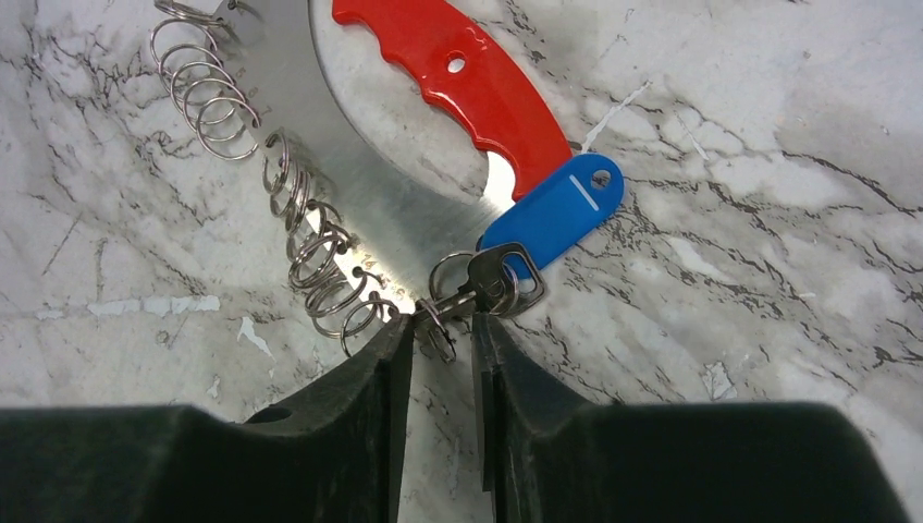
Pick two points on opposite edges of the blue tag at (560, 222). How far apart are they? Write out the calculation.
Actual size ~ 2.1 cm
Endpoints: (534, 190), (576, 242)
Apparent size = sqrt((576 - 534)**2 + (242 - 190)**2) = 67 px
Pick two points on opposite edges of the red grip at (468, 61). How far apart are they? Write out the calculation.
Actual size ~ 2.9 cm
Endpoints: (428, 102), (491, 39)
Apparent size = sqrt((491 - 428)**2 + (102 - 39)**2) = 89 px
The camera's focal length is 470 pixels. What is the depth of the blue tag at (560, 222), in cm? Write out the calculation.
Depth = focal length * actual size / apparent size = 470 * 2.1 / 67 = 14.7 cm
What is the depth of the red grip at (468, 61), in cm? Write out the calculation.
Depth = focal length * actual size / apparent size = 470 * 2.9 / 89 = 15.3 cm
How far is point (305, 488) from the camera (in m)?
0.05
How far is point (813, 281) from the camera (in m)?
0.13
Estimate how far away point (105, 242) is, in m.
0.19
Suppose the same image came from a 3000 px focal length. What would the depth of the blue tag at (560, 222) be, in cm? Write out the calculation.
Depth = focal length * actual size / apparent size = 3000 * 2.1 / 67 = 94.0 cm
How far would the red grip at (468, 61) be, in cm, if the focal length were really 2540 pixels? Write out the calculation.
Depth = focal length * actual size / apparent size = 2540 * 2.9 / 89 = 82.8 cm
